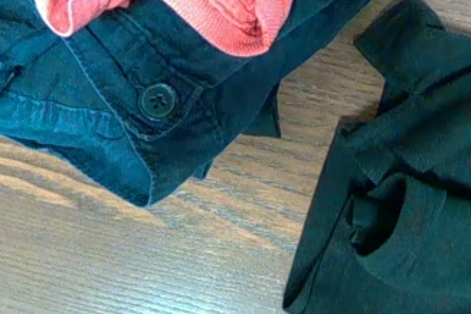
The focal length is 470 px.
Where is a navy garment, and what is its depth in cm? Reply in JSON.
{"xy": [124, 97], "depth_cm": 20.1}
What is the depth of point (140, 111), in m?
0.20
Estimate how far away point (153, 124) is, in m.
0.20
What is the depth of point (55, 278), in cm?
29.7
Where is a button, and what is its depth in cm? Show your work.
Location: (160, 97)
Endpoints: (140, 101), (176, 101)
Apparent span = 176 - 140 = 36 px
Real span ≈ 1.6 cm
Distance from the camera = focal length * real span / apparent span = 470 * 1.6 / 36 = 20.9 cm
